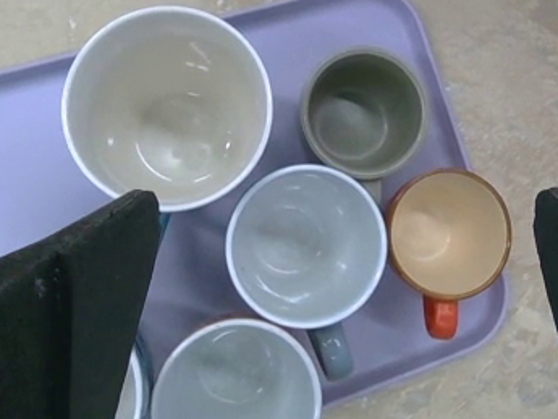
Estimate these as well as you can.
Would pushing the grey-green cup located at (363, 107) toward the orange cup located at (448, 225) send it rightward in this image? Yes
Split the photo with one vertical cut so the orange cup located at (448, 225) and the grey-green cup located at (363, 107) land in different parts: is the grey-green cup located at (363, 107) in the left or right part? Left
